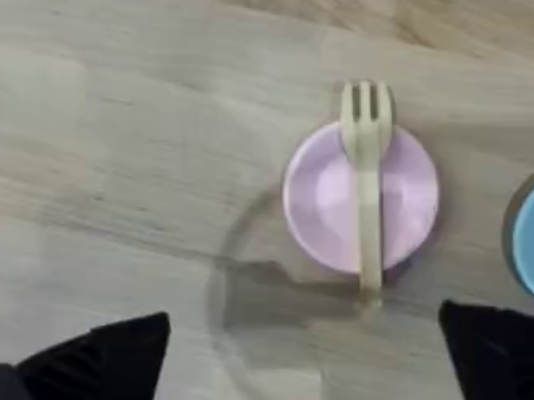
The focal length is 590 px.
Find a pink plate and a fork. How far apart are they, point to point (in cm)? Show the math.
Pink plate: at (319, 203), depth ≈ 31.0 cm
Fork: at (366, 106), depth ≈ 29.8 cm
Offset in the image plane ≈ 5.3 cm
Depth offset = 31.0 − 29.8 = 1.2 cm
Straight-line distance = √(offset in the image plane² + depth offset²) = √(5.3² + 1.2²) = 5.4 cm
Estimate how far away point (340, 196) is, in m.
0.309
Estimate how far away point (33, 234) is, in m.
0.333
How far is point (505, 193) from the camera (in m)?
0.306
